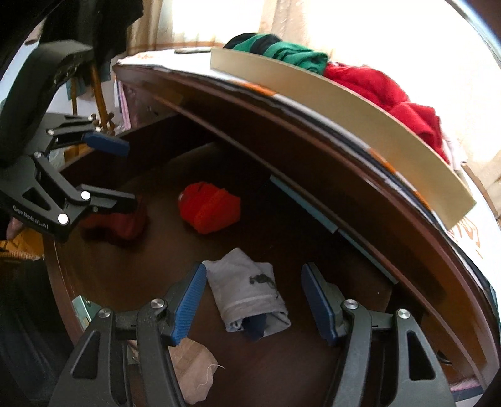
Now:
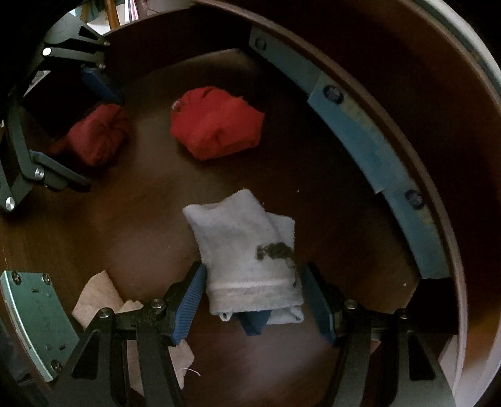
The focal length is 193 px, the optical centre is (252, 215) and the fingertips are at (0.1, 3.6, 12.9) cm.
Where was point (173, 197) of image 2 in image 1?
[187, 259]
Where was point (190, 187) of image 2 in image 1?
[198, 252]
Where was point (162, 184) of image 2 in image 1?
[178, 252]
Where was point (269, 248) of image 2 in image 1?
[256, 277]
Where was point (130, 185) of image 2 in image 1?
[154, 253]
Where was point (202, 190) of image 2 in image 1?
[207, 253]
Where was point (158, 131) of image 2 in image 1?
[168, 217]
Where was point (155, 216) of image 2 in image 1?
[175, 271]
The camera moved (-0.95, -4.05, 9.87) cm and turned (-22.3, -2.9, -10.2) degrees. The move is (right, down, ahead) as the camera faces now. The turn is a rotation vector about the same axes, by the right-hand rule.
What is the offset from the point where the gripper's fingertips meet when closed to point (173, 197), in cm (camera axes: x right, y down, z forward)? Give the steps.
Match in image 1: (187, 259)
Lens distortion: too large to triangulate
Depth by eye ≈ 16.4 cm
Right of the camera ≈ -7.2 cm
Down from the camera ≈ -1.7 cm
Offset = (right, down, depth) - fingertips = (-7.2, -1.7, 16.4) - (0.1, 3.6, 12.9) = (-7.3, -5.3, 3.5) cm
Would closing now pinch that exact spot? no
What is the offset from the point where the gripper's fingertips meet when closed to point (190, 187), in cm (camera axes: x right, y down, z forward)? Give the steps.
Match in image 1: (198, 252)
Lens distortion: too large to triangulate
Depth by eye ≈ 16.9 cm
Right of the camera ≈ -5.8 cm
Down from the camera ≈ -2.6 cm
Offset = (right, down, depth) - fingertips = (-5.8, -2.6, 16.9) - (0.1, 3.6, 12.9) = (-5.9, -6.2, 4.0) cm
Would closing now pinch that exact spot? no
